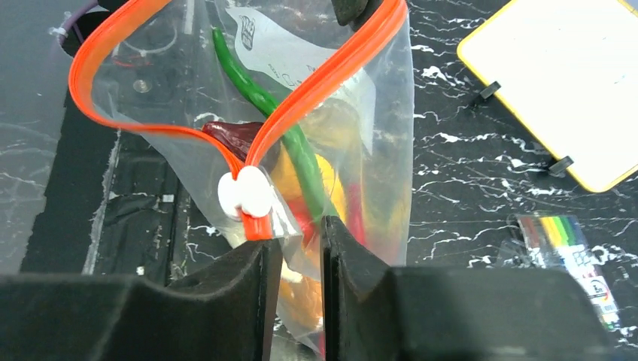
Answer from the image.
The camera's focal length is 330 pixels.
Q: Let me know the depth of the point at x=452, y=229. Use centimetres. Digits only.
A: 39.7
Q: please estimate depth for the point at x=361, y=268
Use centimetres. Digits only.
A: 8.3
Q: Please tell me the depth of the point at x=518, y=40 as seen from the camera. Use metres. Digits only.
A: 0.485
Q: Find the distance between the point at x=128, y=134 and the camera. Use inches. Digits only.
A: 14.0
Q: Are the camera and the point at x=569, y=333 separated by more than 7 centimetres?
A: No.
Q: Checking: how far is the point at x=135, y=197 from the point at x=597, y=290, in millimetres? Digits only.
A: 539
